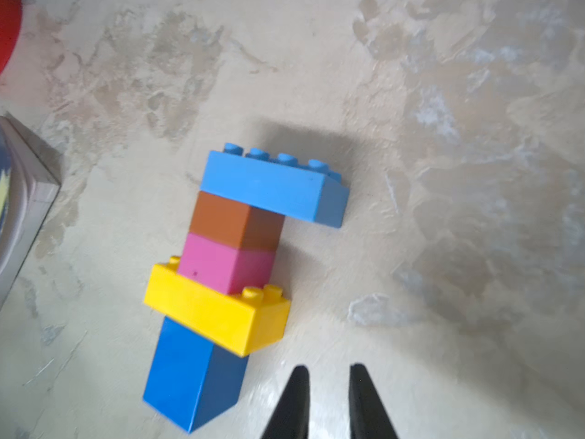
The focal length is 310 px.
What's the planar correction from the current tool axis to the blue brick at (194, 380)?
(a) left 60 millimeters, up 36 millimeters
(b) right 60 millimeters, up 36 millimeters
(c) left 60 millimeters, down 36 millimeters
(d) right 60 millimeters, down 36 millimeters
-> c
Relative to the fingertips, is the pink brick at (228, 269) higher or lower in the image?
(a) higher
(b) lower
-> a
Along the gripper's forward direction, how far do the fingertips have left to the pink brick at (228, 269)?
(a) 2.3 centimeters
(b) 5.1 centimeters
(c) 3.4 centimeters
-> b
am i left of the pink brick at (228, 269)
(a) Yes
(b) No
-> b
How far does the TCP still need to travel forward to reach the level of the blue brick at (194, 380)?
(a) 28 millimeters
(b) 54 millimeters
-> a
